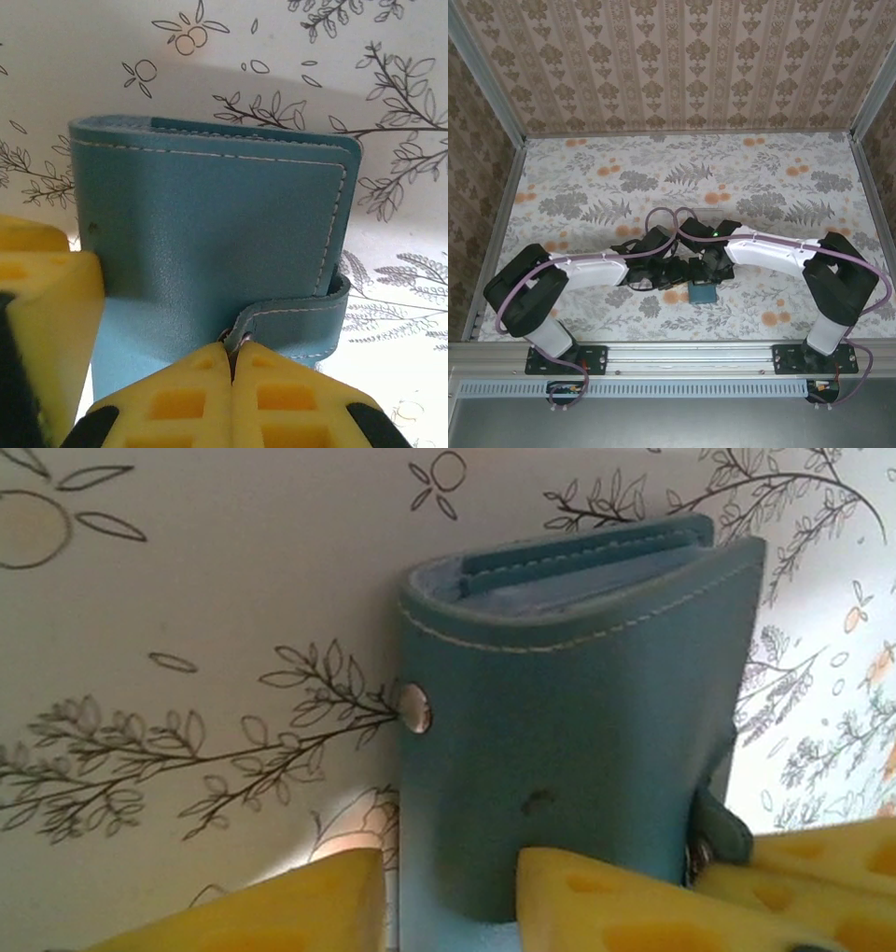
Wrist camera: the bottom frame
gripper-frame up/down to the small metal stud at (416, 708) (millimetres; use signs: + is down): -23
the small metal stud at (416, 708) camera range (millimetres): 90
the small metal stud at (416, 708) left/right from fingers (millimetres; positive means right): -5
